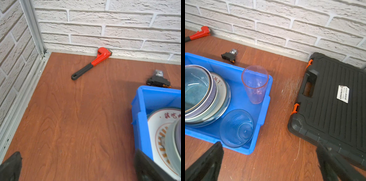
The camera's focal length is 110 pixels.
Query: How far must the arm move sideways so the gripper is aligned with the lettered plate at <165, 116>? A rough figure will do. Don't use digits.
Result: two hundred fifty-one millimetres to the right
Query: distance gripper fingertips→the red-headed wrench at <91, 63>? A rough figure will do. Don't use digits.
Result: four hundred thirty millimetres
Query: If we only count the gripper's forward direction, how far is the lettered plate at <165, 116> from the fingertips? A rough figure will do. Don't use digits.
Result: one hundred ninety-six millimetres
